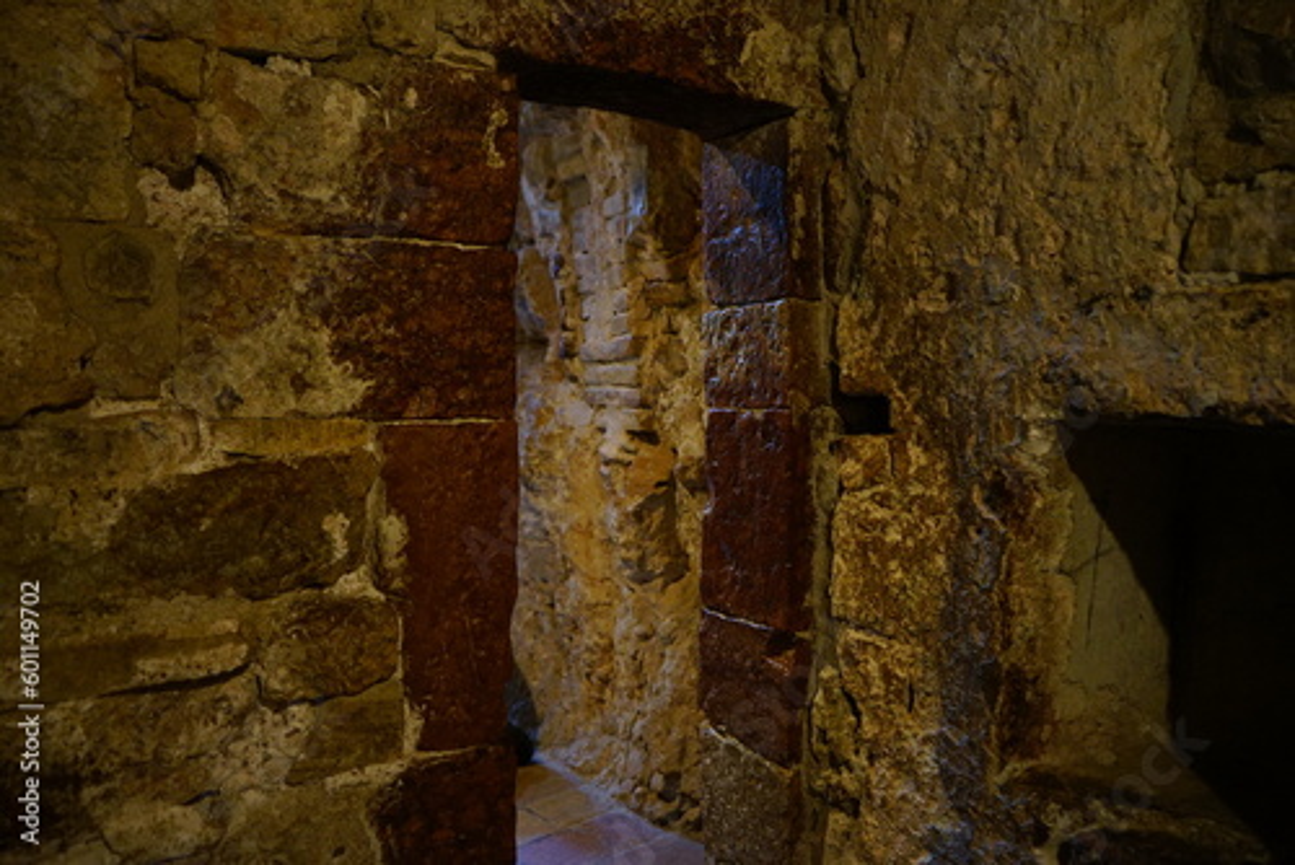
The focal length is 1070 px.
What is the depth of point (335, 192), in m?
1.364
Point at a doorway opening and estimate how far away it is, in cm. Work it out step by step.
Pixel: (609, 454)
Endpoints: (604, 112), (620, 801)
Size in the image = sqrt((620 - 604)^2 + (801 - 112)^2) = 689 px
Physical size: about 180.0 cm
Distance = focal length * physical size / size in the image = 1070 * 180.0 / 689 = 279.5 cm
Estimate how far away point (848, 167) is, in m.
1.623
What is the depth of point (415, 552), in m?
1.414
